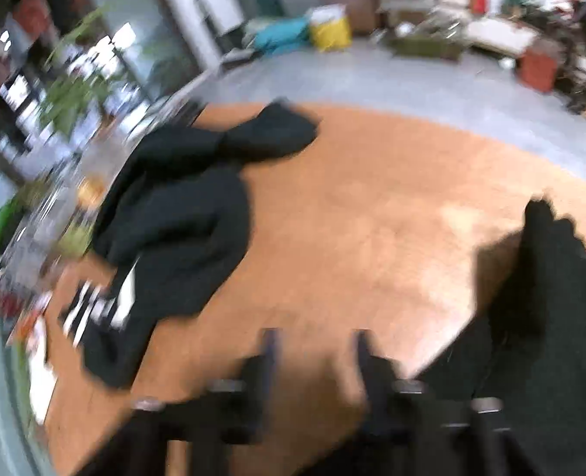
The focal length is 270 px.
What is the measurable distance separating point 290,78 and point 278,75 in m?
0.166

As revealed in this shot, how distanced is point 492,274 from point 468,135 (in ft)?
0.572

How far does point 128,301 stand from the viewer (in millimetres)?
224

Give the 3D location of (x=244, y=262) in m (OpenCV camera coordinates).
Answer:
(-0.041, 0.020, 0.220)

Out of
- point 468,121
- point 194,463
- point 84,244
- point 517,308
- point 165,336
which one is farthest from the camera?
point 468,121

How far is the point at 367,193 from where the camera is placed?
0.226 metres

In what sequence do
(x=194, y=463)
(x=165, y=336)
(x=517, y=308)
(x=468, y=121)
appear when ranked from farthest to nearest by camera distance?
(x=468, y=121), (x=165, y=336), (x=517, y=308), (x=194, y=463)

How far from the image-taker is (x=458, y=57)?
1284 millimetres

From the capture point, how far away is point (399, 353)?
0.149 meters

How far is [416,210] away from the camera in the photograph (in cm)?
20.4

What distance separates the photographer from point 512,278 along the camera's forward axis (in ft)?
0.488

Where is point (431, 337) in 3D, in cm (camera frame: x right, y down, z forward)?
(8.9, 6.3, 14.8)

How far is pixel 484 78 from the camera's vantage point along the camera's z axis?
3.770 ft

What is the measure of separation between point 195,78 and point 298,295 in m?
2.874

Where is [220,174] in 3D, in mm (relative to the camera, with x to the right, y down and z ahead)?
(-76, -66, 267)

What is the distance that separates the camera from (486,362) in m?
0.127

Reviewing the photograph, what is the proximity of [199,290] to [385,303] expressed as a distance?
14.7 cm

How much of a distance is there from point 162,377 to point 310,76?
1.815m

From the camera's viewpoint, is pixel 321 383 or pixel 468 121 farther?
pixel 468 121

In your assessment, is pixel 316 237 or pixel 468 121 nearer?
pixel 316 237

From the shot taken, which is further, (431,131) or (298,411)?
(431,131)

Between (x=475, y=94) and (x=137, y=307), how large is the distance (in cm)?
166.3

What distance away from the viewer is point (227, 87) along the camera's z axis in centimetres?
185.5
